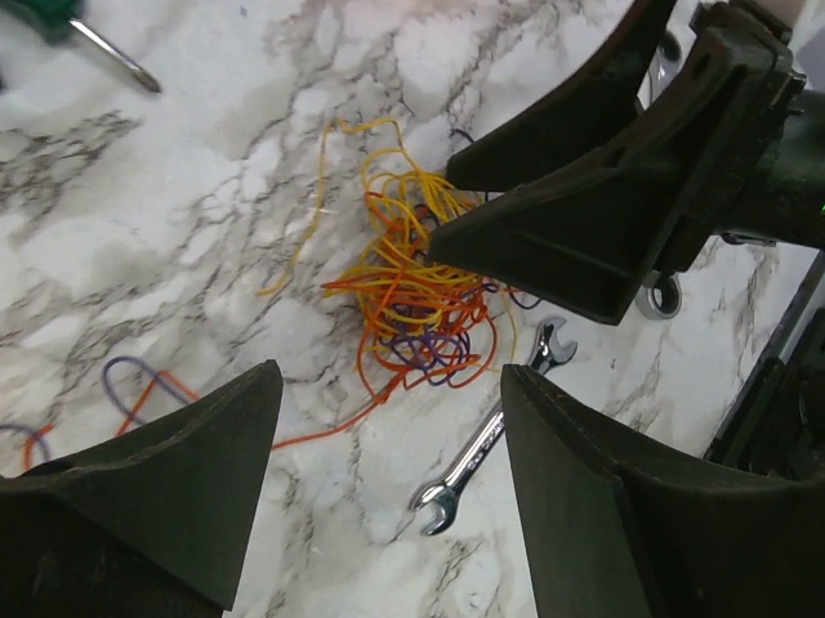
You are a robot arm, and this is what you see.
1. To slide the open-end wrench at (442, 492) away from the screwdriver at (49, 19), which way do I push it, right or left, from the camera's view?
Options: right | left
right
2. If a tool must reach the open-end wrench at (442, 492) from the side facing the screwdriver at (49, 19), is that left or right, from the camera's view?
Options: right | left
left
